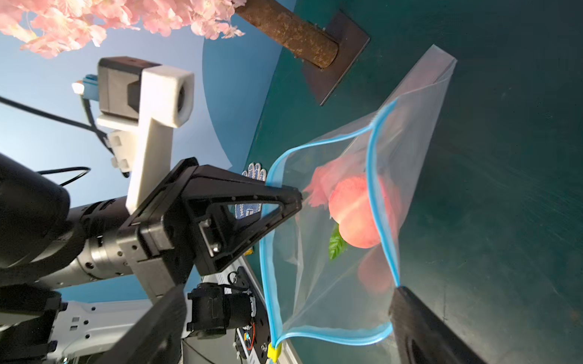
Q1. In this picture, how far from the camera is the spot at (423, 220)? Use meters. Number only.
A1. 0.32

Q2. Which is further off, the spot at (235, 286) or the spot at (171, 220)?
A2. spot at (235, 286)

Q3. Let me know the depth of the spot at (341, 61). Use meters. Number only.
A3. 0.48

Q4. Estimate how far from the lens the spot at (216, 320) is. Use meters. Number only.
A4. 0.51

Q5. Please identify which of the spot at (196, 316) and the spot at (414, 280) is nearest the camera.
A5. spot at (414, 280)

